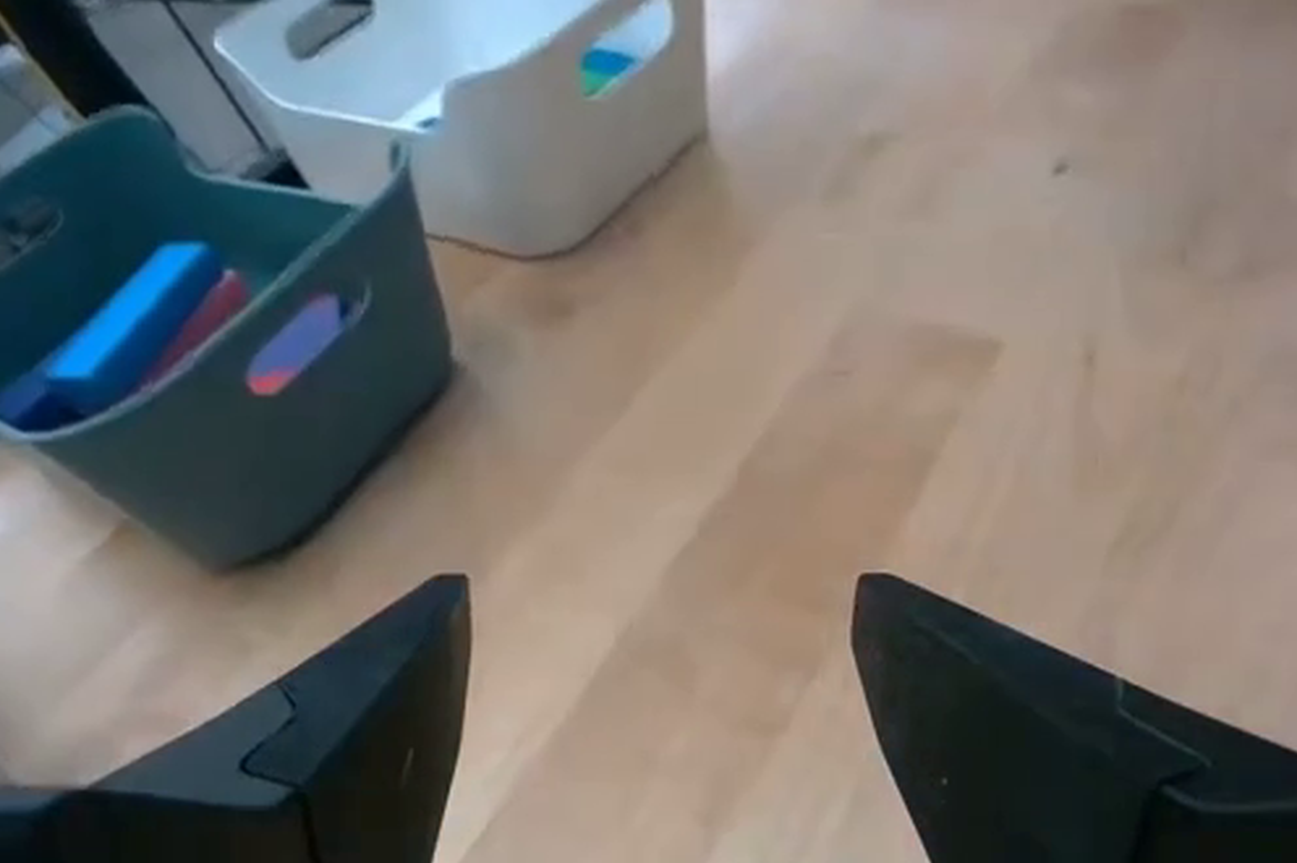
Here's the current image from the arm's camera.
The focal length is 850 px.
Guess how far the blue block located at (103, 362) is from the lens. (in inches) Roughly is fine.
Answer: Its depth is about 11 in.
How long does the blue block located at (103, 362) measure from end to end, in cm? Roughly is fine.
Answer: I'd guess 8 cm.
